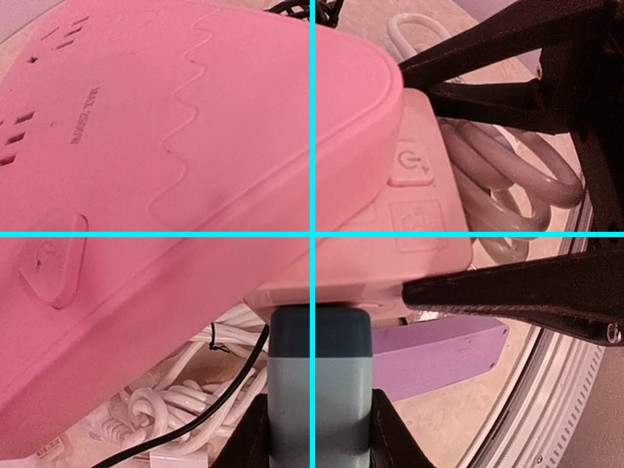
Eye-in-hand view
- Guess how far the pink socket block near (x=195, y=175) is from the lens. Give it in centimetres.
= 4.9
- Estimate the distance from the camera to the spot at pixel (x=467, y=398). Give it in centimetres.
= 28.9
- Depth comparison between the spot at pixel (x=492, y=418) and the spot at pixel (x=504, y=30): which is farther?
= spot at pixel (x=492, y=418)
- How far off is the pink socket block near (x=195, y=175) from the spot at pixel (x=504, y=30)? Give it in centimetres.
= 8.6
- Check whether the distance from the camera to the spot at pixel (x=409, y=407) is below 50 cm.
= Yes
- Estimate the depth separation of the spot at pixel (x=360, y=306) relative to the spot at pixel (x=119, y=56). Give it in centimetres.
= 2.3
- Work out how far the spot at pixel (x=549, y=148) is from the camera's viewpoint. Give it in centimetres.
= 9.9
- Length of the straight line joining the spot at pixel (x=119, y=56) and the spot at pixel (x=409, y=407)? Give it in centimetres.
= 31.4
